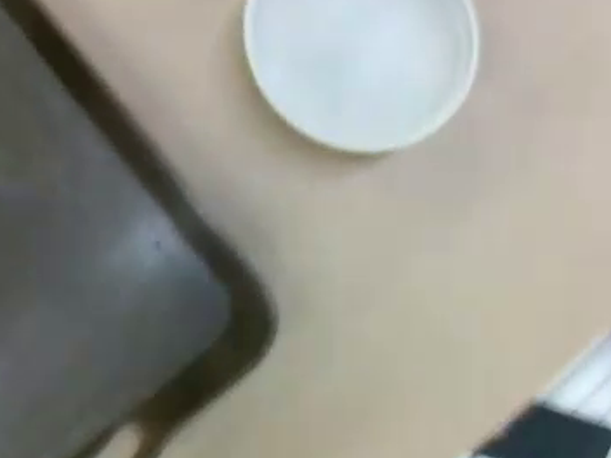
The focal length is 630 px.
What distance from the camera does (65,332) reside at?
12.00 inches

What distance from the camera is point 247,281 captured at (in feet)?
0.98

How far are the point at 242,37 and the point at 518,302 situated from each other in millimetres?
204

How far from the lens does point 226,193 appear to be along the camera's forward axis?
0.32 m

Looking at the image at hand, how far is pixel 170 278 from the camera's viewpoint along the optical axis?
1.037 feet

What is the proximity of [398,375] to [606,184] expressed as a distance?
164 millimetres

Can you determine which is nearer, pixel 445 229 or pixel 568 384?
pixel 445 229

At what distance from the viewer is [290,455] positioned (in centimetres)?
33.3

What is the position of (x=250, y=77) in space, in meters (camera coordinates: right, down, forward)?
(-0.026, -0.076, 0.308)

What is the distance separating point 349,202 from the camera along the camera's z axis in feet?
1.06

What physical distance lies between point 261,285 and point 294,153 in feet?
0.23

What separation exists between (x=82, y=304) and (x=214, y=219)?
0.270 ft

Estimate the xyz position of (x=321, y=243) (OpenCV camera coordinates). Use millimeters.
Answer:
(9, 7, 323)

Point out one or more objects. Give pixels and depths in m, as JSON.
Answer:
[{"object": "tray", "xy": [66, 318], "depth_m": 0.305}]

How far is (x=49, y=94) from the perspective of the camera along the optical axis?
302 mm

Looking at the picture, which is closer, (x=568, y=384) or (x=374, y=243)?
(x=374, y=243)

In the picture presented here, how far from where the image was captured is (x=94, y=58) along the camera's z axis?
30.4 centimetres
